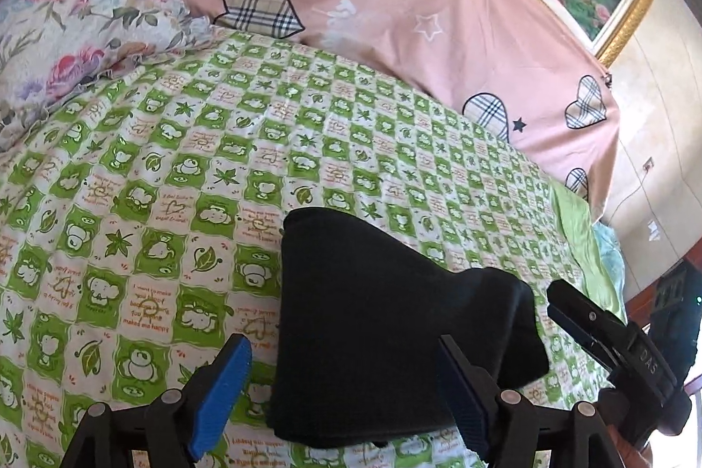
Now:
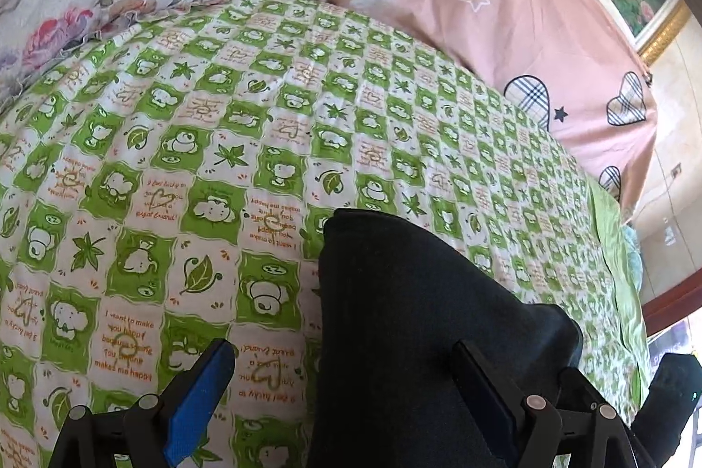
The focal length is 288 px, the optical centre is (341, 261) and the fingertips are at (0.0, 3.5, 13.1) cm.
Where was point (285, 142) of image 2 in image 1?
[266, 166]
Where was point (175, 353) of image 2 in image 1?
[186, 312]
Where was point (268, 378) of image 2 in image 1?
[255, 331]
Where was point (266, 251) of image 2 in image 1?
[254, 244]
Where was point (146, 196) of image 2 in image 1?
[162, 205]
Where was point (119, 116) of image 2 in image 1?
[136, 145]
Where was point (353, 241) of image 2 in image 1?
[304, 229]
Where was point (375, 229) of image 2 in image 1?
[320, 219]
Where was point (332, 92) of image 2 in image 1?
[303, 124]
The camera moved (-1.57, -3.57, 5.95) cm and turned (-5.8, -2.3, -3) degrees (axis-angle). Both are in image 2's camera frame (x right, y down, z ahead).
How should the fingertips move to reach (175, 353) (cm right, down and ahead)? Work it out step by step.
Same point in image 1: (186, 312)
Lens distortion: too large to triangulate
Estimated depth ≈ 12.6 cm
Right of the camera ≈ -8.6 cm
Down from the camera ≈ 4.8 cm
From the fingertips = (right, down, depth) − fingertips = (-8.6, 4.8, 12.6) − (0.0, 3.5, 13.1) = (-8.6, 1.3, -0.5) cm
Between the fingers? no
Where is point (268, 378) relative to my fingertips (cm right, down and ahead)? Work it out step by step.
Same point in image 1: (255, 331)
Lens distortion: small
With the camera's turn undone = (255, 331) rotated by (5.8, 2.3, 3) degrees = (266, 296)
Shift in y = 296 − 378 = -82 px
Pixels from centre = 296 − 261 = 35 px
Depth = (focal length × move down − pixels from centre × move ahead) ÷ shift = (288 × (-3.57) − 35 × 5.95) ÷ (-82) = (-1028.16 − 208.25) ÷ (-82) = -1236.41 ÷ (-82) = 15.1 cm
Right of the camera ≈ -4.1 cm
Down from the camera ≈ 6.7 cm
From the fingertips = (right, down, depth) − fingertips = (-4.1, 6.7, 15.1) − (0.0, 3.5, 13.1) = (-4.1, 3.2, 2.0) cm
Between the fingers? no
